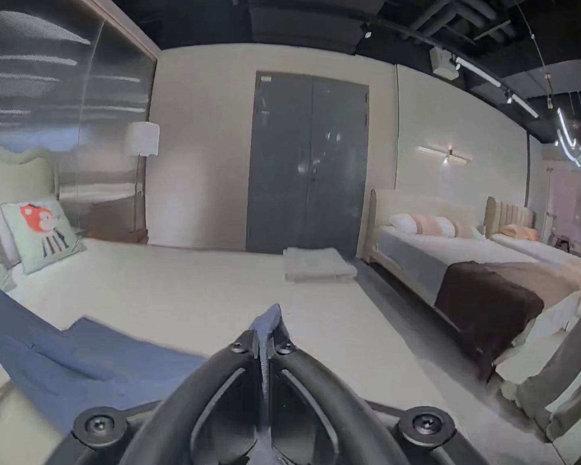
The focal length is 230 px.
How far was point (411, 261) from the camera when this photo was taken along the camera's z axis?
6.215 ft

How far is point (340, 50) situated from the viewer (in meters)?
2.37

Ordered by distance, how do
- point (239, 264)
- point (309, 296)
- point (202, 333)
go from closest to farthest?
point (202, 333) < point (309, 296) < point (239, 264)

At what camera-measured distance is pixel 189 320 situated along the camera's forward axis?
57.3 centimetres

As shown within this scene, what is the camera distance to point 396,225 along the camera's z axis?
2.49 metres

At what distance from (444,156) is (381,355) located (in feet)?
11.04

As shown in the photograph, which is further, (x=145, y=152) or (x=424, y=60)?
(x=424, y=60)

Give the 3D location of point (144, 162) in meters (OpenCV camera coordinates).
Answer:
(-1.820, -0.900, 2.400)

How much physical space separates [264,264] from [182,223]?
2.02 meters

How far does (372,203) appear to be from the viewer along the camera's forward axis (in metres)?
2.73

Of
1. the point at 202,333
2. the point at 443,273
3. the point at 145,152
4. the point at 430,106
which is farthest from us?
the point at 430,106

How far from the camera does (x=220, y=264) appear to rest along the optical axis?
1.02 meters

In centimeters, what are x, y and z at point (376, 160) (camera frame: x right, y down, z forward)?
(112.4, -92.1, 273.9)

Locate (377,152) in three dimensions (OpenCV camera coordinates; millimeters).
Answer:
(1138, -1020, 2721)

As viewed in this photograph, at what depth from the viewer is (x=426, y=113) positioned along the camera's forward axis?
8.650 ft

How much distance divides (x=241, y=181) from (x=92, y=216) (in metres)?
1.70

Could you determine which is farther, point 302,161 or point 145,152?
point 302,161

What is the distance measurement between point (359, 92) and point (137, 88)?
2763 millimetres

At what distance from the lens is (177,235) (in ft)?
8.83

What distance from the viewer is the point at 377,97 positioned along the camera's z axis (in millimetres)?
2570

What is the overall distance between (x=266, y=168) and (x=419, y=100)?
7.929 ft

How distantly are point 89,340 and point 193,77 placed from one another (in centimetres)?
306.1

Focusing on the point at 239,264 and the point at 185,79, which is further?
the point at 185,79
